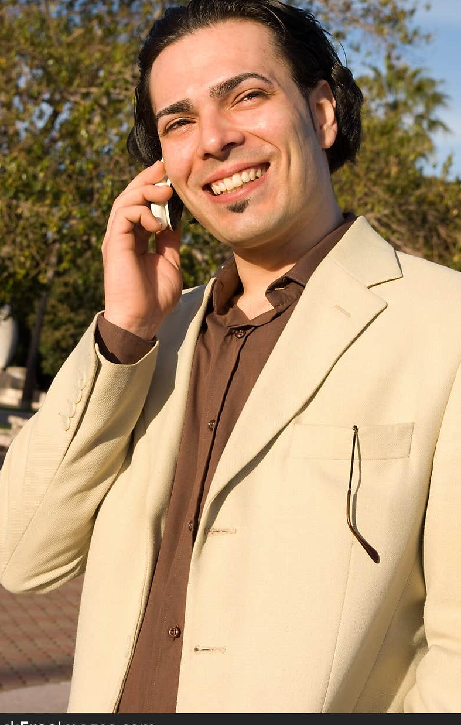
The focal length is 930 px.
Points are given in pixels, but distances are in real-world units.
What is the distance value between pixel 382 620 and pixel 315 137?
1.16 m

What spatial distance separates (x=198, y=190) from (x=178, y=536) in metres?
0.82

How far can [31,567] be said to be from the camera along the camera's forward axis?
2.22 m

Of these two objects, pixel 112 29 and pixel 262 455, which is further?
pixel 112 29

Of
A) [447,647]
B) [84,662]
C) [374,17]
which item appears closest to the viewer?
[447,647]

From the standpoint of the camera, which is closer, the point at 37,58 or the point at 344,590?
the point at 344,590

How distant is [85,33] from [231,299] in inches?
542

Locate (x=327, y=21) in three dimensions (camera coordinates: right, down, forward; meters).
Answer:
(1.66, -5.81, 15.87)

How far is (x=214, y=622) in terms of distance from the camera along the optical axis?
1.83 metres

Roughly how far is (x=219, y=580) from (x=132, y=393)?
54cm

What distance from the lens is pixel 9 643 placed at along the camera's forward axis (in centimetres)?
605

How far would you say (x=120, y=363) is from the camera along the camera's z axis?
7.22ft

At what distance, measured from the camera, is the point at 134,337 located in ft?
7.33

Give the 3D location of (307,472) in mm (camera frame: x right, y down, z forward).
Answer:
(150, 214, 1826)

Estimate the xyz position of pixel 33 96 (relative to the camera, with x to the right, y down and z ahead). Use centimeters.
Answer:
(-286, -386, 1350)

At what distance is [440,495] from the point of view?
1764 millimetres

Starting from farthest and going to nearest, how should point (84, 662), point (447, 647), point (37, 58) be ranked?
point (37, 58)
point (84, 662)
point (447, 647)

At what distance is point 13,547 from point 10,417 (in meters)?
16.6

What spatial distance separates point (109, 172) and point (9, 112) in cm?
182

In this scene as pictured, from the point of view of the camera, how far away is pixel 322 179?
224 cm

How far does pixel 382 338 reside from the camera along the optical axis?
1.92 metres

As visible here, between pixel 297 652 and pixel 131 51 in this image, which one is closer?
pixel 297 652

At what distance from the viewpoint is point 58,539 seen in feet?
7.16
